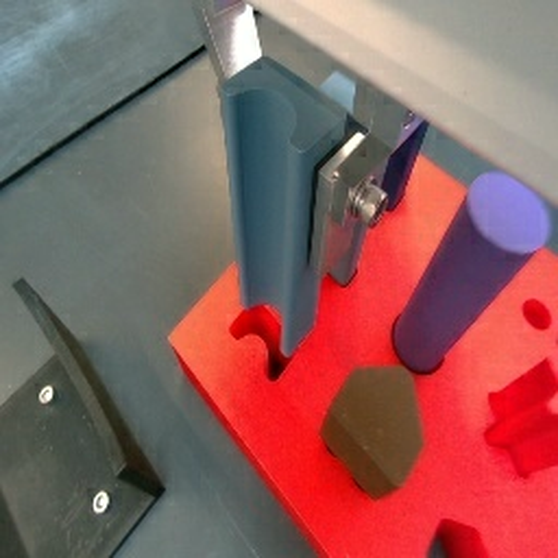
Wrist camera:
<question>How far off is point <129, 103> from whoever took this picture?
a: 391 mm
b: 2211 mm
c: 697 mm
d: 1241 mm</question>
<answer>a: 391 mm</answer>
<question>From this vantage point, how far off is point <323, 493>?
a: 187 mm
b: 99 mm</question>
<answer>a: 187 mm</answer>
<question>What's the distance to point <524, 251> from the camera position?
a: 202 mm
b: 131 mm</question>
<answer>b: 131 mm</answer>
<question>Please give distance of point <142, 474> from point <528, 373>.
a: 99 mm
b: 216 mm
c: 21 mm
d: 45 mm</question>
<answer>b: 216 mm</answer>
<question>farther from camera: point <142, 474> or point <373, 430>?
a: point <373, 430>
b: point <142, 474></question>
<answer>b: point <142, 474></answer>
